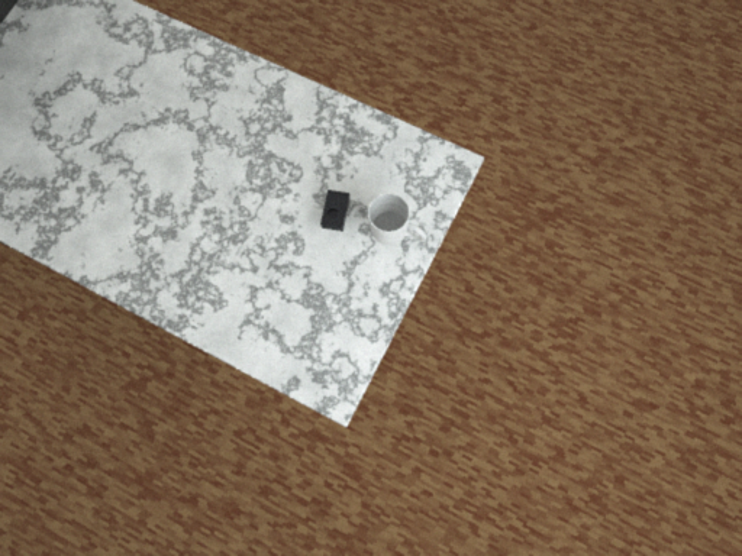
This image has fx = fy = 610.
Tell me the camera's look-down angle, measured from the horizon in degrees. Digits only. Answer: 75
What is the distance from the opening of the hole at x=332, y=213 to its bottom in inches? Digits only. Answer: 0.4
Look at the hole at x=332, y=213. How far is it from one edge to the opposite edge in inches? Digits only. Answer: 0.8
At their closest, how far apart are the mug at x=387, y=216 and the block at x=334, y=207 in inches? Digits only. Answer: 1.9
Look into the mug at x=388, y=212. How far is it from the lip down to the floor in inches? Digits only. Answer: 3.2
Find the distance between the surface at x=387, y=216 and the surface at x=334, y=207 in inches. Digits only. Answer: 4.1
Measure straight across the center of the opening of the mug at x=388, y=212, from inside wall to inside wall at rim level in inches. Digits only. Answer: 2.8
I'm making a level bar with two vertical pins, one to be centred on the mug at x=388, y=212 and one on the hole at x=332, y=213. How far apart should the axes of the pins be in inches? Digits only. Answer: 4.3
